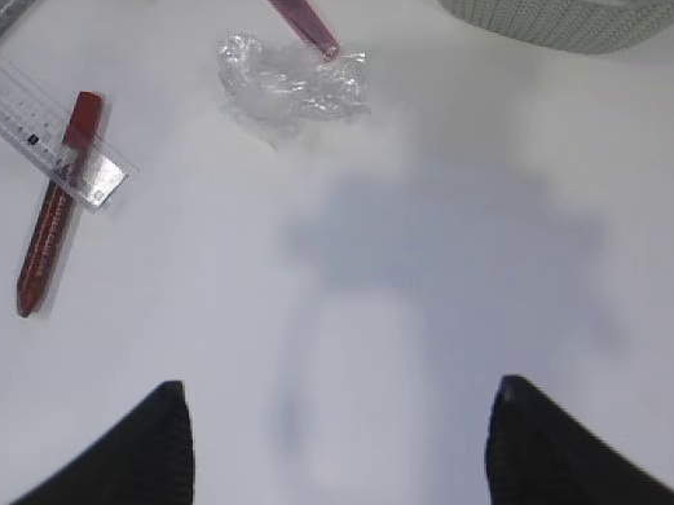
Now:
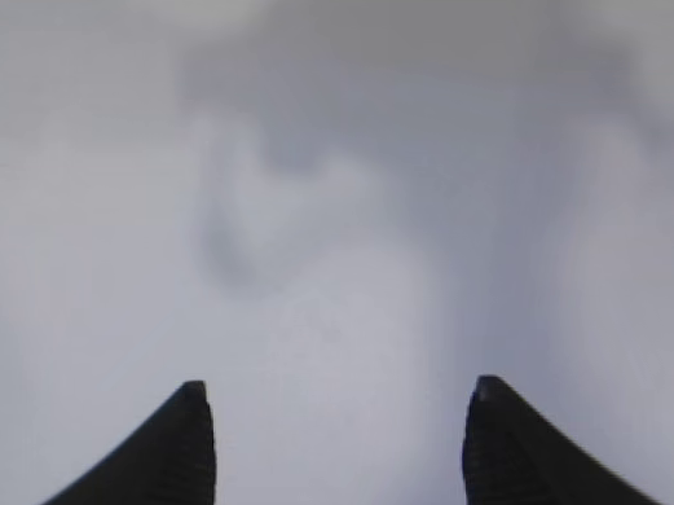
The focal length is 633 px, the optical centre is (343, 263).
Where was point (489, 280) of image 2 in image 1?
[519, 324]
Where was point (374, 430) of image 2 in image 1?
[410, 421]
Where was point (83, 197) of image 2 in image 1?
[249, 201]
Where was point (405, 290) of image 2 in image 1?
[457, 317]
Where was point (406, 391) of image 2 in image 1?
[442, 395]
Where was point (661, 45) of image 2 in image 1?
[657, 194]
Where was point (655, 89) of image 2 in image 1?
[650, 220]
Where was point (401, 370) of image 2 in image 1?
[441, 378]
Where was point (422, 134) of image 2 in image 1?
[490, 212]
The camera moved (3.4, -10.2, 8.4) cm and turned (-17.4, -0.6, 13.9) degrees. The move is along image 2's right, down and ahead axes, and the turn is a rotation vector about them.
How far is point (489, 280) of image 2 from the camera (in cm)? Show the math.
Same point in image 1: (519, 324)
Lens distortion: small
With the camera's turn undone = (519, 324) rotated by (17.4, 0.6, -13.9) degrees = (517, 84)
Shift in y = 84 - 280 = -196 px
Pixels from centre = 84 - 263 = -179 px
Depth = (focal length × move down - pixels from centre × move ahead) / shift = (633 × (-10.2) - (-179) × 8.4) / (-196) = (-6456.6 - (-1503.6)) / (-196) = -4953 / (-196) = 25.3 cm
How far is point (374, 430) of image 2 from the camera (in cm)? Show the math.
Same point in image 1: (410, 421)
Lens distortion: small
With the camera's turn undone = (410, 421) rotated by (17.4, 0.6, -13.9) degrees = (427, 207)
Shift in y = 207 - 430 = -223 px
Pixels from centre = 207 - 263 = -56 px
Depth = (focal length × move down - pixels from centre × move ahead) / shift = (633 × (-10.2) - (-56) × 8.4) / (-223) = (-6456.6 - (-470.4)) / (-223) = -5986.2 / (-223) = 26.8 cm
